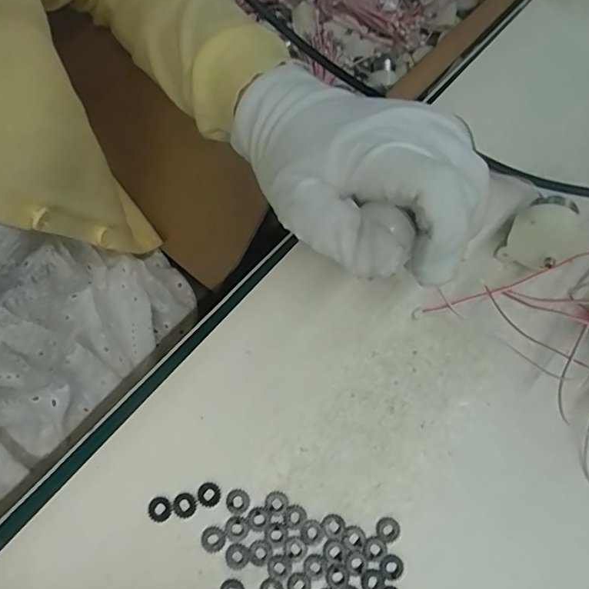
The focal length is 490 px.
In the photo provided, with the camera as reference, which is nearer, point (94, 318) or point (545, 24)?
point (545, 24)

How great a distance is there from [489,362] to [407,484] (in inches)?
2.80

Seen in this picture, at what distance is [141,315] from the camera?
375 mm

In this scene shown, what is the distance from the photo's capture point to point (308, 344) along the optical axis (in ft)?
0.782

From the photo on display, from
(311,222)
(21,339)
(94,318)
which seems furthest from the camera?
(94,318)

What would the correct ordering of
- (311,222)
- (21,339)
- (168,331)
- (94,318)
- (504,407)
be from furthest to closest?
(168,331) → (94,318) → (21,339) → (504,407) → (311,222)

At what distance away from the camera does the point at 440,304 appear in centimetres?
24.3

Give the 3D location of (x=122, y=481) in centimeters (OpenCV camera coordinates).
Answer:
(-7.9, 8.6, 22.2)

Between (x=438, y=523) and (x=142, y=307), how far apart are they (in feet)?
0.839

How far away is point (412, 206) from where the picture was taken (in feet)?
0.654

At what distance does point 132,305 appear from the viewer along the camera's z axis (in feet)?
1.228

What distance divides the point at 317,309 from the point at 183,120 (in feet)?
0.773

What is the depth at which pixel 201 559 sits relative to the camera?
21.4cm

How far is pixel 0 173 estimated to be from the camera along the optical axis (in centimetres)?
22.5

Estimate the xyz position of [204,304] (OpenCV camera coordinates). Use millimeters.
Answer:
(-76, 8, 412)

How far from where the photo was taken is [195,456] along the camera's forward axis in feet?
0.738

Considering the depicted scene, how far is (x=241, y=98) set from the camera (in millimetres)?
266

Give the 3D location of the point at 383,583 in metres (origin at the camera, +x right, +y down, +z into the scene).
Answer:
(0.039, 0.128, 0.216)

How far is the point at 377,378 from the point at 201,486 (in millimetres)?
96

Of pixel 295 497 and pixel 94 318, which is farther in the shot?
pixel 94 318

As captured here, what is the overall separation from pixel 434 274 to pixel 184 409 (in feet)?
0.427

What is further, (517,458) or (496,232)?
(496,232)

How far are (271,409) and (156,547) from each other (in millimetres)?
79
